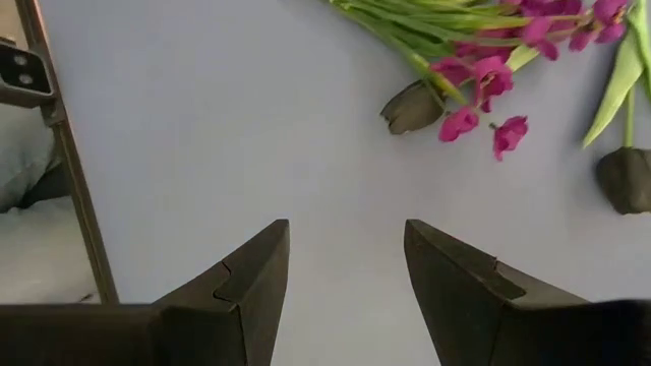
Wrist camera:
### Was the camera aimed too far right to have the long green leaf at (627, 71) centred?
A. yes
B. no
B.

### With columns numbered from the right edge, is the column shift that would bring the long green leaf to the centre positive or negative?
A. negative
B. positive
B.

### Taking the dark bud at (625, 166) as zero, is the gripper's sideways error toward the camera's left or right?
A. right
B. left
B.

